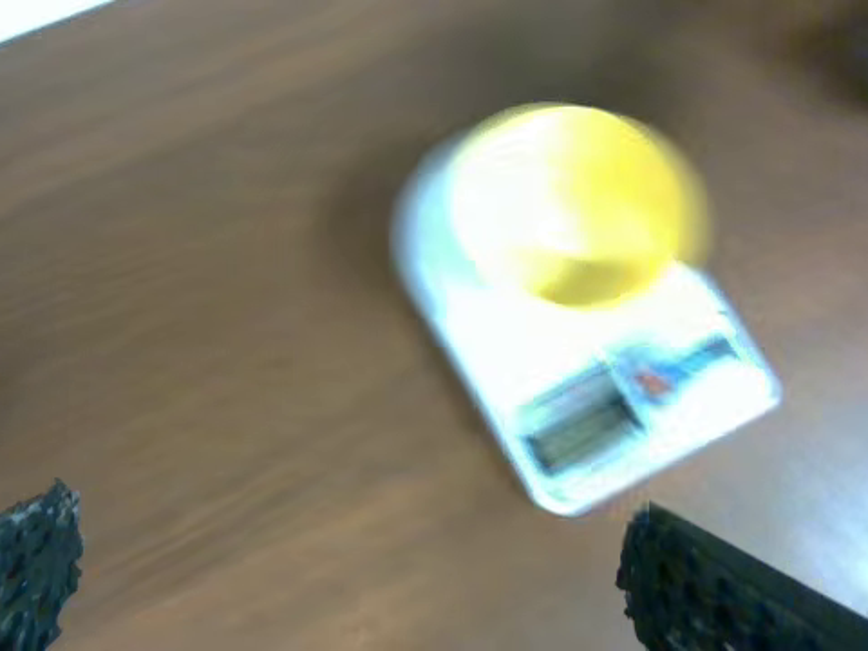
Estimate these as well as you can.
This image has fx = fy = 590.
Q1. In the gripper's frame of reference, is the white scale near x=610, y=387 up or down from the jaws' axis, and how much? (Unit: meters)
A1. Down: 0.105 meters.

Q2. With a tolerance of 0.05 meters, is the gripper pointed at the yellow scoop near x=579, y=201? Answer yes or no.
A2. No.

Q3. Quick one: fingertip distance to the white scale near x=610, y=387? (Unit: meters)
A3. 0.276 meters.

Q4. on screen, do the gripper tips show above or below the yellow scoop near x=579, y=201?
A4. Below.

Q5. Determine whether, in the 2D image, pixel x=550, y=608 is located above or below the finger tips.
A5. Below.

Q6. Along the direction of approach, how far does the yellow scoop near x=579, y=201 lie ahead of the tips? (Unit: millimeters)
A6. 273 millimeters.

